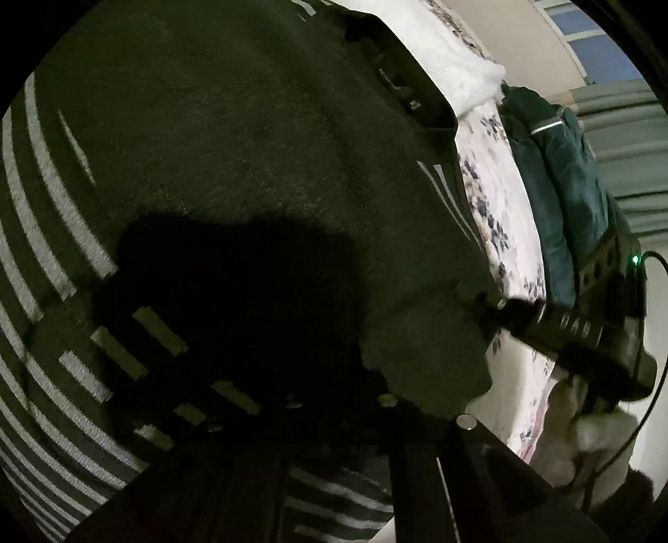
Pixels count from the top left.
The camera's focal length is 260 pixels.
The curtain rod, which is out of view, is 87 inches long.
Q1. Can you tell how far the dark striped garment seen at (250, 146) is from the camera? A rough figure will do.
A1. 5 inches

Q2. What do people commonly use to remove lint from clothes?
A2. A lint roller

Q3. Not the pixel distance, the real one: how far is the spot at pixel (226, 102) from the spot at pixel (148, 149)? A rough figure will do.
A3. 2 inches

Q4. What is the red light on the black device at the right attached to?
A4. The light isn't red; it is green, and it is on the black device near a cable.

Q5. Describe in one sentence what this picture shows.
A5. A dark garment with pale stripes is spread out on a floral-patterned fabric, with black gripper parts at the bottom and another black device gripping or touching the garment at the right.

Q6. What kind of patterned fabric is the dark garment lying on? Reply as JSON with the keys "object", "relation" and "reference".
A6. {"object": "dark garment", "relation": "on", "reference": "floral-patterned fabric"}

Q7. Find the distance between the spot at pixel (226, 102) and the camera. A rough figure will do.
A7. 4 inches

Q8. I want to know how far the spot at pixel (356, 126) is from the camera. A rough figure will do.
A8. 6 inches

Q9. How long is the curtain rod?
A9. The curtain rod is 87 inches long.

